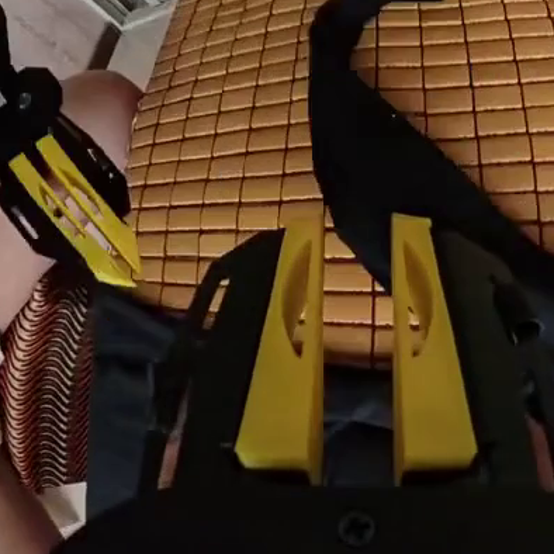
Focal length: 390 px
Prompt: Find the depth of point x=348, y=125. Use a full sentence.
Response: From the lens, point x=348, y=125 is about 0.273m away.

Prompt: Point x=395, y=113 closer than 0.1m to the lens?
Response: No

